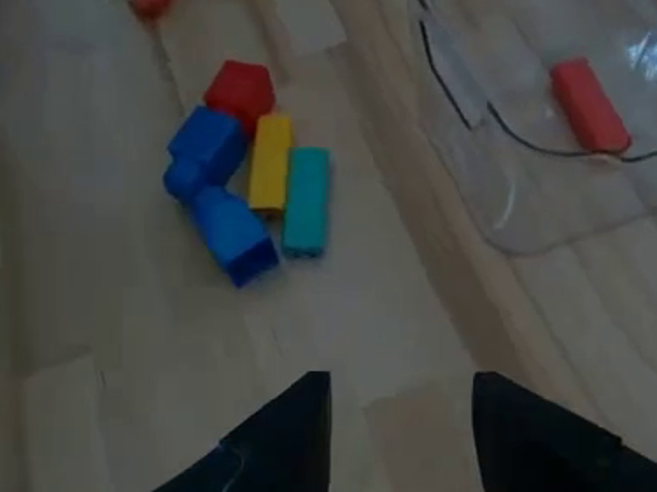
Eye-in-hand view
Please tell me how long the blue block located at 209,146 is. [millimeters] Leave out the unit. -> 61
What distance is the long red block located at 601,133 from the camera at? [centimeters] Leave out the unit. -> 35.7
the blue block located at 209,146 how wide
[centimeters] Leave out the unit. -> 4.0
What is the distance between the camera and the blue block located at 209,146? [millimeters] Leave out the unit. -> 354
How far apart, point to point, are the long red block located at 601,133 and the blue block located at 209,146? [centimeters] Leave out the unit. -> 24.6
